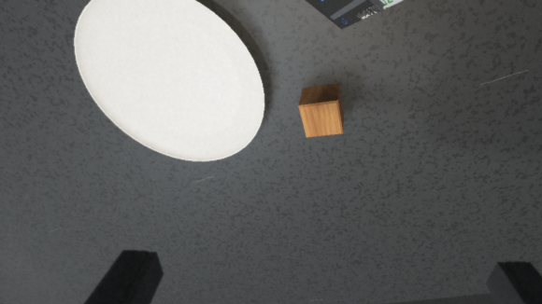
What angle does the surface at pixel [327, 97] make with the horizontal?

around 89°

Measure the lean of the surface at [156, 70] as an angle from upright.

around 90°

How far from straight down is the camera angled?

around 41°

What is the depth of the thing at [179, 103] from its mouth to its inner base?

around 1.1 centimeters

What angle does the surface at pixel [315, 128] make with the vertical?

around 90°

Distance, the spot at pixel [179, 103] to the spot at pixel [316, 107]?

around 12.5 centimeters

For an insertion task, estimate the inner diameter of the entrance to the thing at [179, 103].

around 14.8 centimeters

